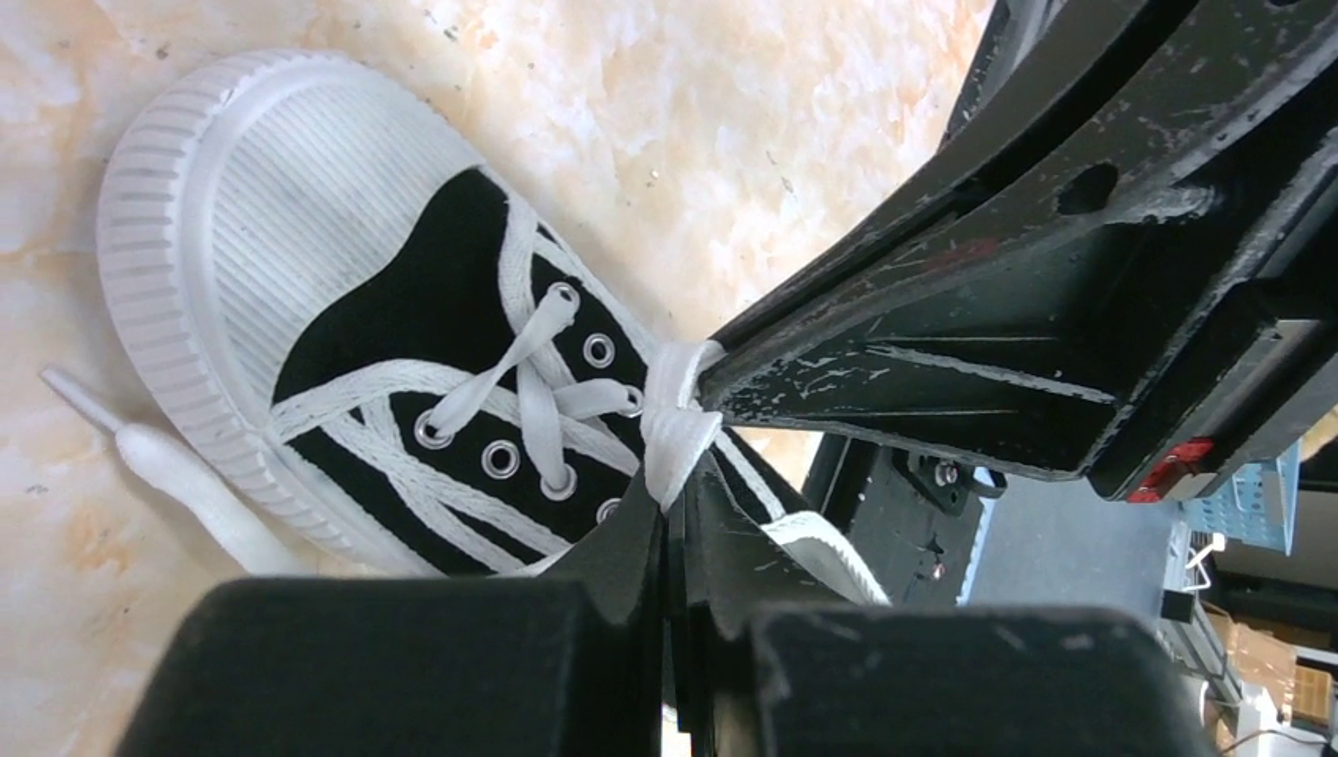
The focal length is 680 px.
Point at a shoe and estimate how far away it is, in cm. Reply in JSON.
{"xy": [387, 354], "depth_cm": 14.6}
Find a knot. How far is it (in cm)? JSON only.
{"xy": [680, 429], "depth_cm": 13.9}
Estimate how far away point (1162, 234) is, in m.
0.115
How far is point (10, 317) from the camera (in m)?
0.138
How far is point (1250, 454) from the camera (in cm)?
12.3
